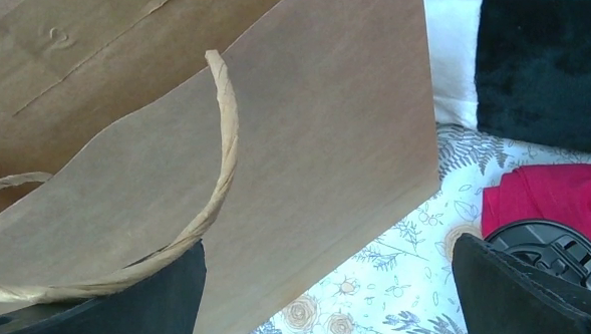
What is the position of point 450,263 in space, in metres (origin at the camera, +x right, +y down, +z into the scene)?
(0.144, 0.090, 0.390)

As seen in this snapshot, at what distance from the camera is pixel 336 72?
19.9 cm

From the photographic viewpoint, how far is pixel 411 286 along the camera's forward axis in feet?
1.295

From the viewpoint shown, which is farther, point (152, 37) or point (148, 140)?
point (152, 37)

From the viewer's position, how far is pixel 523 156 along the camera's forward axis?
0.406 meters

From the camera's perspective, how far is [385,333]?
386 millimetres

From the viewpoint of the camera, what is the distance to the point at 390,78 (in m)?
0.226

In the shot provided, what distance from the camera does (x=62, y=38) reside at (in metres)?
0.239

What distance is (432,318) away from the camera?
1.238ft

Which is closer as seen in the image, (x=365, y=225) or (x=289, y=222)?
(x=289, y=222)

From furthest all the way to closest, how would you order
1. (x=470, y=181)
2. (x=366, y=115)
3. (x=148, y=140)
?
(x=470, y=181)
(x=366, y=115)
(x=148, y=140)

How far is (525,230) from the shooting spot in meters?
0.264

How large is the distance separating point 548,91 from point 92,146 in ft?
1.074

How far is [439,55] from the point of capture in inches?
13.96

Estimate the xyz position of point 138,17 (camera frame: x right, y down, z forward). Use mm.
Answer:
(-85, -82, 249)

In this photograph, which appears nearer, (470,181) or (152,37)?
(152,37)

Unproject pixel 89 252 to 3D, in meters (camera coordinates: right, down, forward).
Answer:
(-0.088, 0.037, 0.192)

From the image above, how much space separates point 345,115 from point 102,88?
148 millimetres

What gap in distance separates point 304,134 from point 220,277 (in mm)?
129

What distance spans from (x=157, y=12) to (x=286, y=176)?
0.381ft

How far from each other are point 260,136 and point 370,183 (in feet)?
0.438

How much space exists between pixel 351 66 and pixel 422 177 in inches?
7.52

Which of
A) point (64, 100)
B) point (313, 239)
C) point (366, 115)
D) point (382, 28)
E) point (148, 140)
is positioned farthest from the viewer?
point (313, 239)
